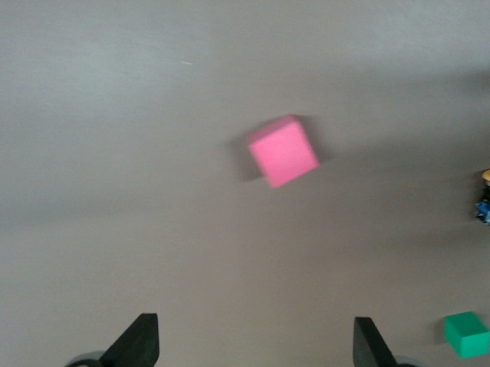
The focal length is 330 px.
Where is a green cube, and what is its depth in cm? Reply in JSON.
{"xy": [468, 336], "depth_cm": 53.6}
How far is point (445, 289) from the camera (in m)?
0.555
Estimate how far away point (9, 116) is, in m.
0.393
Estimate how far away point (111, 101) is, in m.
0.396
